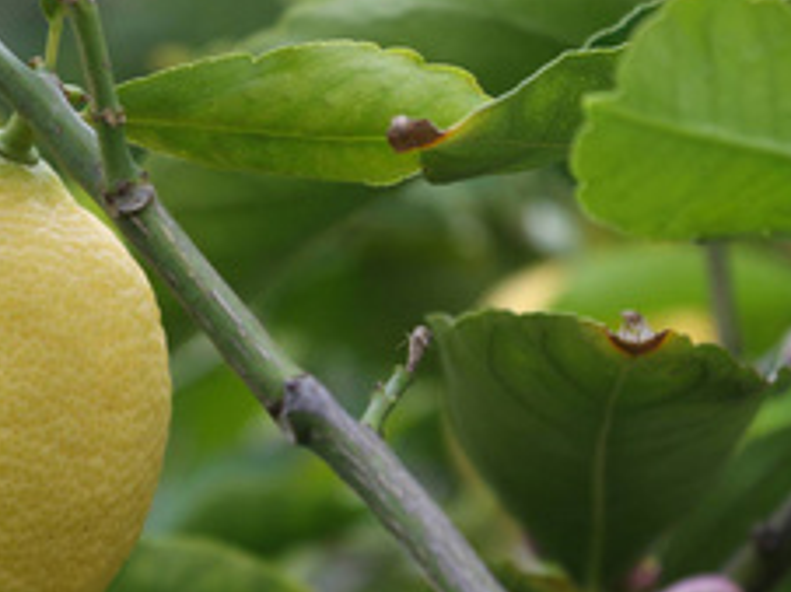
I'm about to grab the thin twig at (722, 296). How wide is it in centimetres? 0.4
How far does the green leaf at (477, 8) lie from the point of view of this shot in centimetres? 44.5
